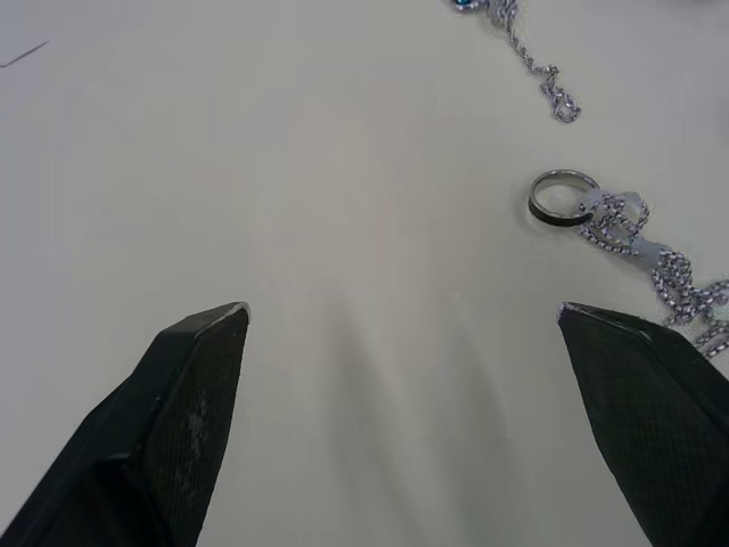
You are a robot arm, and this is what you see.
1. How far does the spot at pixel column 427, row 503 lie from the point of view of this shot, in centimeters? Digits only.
12.7
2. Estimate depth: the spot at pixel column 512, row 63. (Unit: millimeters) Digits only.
172
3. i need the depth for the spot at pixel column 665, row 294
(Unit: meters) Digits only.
0.132
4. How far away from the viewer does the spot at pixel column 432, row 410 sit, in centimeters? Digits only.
13.5
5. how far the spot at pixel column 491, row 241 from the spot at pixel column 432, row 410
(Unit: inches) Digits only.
2.3
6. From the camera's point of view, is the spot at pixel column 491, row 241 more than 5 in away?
yes
